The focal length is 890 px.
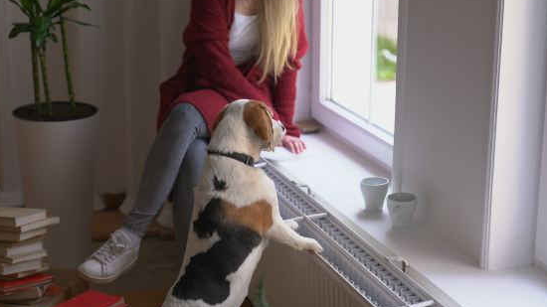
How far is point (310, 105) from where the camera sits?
334 cm

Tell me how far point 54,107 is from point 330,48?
3.46ft

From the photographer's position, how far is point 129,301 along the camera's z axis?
9.84 feet

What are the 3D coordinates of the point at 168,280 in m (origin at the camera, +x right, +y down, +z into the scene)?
(-0.37, 0.45, 3.18)

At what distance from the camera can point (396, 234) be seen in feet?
7.54

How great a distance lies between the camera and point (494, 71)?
1.93 meters

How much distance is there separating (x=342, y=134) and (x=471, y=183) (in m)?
1.04

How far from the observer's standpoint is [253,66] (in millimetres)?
3030

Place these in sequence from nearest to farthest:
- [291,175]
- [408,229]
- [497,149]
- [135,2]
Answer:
[497,149] < [408,229] < [291,175] < [135,2]

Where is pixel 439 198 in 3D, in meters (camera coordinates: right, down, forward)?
(0.41, 0.11, 2.25)

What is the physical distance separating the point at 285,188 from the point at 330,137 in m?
0.58

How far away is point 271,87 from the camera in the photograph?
3092mm

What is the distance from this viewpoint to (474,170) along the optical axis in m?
2.05

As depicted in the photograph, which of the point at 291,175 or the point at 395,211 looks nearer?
the point at 395,211

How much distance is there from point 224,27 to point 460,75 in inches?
42.9

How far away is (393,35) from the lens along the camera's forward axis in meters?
2.70

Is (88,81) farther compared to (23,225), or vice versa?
(88,81)

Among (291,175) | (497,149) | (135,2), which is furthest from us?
(135,2)

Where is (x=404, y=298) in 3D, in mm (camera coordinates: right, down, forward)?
(284, 315, 1950)

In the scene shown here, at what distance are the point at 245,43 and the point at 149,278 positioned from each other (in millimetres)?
908

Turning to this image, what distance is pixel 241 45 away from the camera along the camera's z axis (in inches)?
120

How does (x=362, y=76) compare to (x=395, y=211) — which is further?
(x=362, y=76)

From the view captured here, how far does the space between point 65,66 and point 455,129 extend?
190 cm
